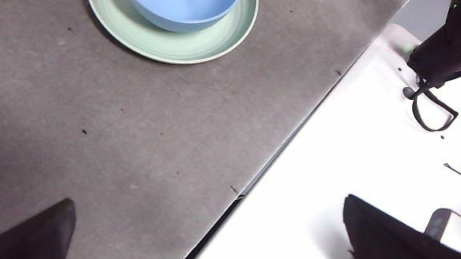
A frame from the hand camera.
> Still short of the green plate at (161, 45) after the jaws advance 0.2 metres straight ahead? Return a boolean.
true
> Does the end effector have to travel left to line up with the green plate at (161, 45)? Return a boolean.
true
